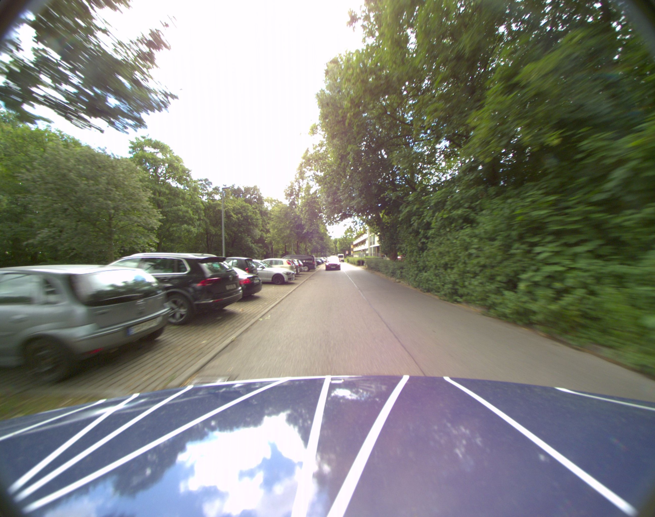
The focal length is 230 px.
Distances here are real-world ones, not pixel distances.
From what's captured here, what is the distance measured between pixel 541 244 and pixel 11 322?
7959 mm

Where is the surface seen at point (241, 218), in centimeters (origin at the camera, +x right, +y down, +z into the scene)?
(-1252, -606, 3303)

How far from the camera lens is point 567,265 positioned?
3.81m

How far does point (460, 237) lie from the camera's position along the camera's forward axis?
634 cm

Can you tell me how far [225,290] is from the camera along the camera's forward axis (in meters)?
5.75

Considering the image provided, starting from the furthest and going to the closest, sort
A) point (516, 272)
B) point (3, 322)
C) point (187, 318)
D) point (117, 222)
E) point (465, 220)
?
point (117, 222) → point (465, 220) → point (187, 318) → point (516, 272) → point (3, 322)

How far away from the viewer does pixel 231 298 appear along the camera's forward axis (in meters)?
5.78

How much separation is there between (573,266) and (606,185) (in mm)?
1469

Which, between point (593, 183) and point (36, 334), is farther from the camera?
point (593, 183)

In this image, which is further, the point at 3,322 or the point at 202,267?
the point at 202,267

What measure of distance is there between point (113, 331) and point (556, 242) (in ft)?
24.3

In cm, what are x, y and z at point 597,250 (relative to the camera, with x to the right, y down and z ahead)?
(443, -18, 379)

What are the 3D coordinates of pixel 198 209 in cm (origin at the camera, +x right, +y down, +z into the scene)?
(-1534, -603, 2709)

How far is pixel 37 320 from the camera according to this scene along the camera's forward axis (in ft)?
9.05

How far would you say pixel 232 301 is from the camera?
596 centimetres

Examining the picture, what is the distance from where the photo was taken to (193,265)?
17.5 ft

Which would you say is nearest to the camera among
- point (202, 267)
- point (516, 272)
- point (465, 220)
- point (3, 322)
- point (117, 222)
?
point (3, 322)

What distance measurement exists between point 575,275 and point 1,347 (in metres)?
7.86

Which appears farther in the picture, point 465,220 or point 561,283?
point 465,220

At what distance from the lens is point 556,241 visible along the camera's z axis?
14.0ft

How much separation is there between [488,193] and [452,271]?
228 centimetres

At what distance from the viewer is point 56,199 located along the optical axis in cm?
1146

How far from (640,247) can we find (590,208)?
2.73ft
